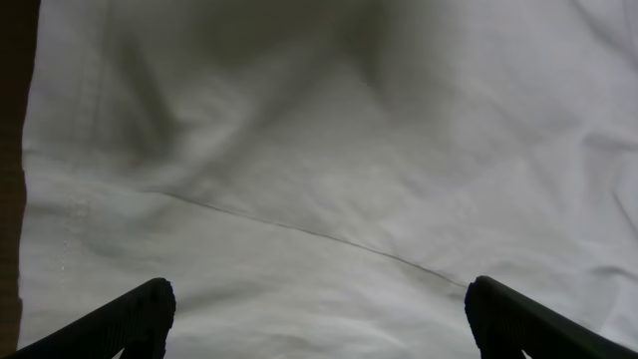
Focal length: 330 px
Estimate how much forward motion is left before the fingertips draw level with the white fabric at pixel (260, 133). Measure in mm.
67 mm

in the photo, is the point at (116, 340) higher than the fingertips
no

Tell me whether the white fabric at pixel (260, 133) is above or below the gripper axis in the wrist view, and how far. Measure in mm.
up by 28 mm

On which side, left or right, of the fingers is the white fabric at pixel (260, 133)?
left

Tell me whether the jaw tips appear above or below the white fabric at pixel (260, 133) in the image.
below

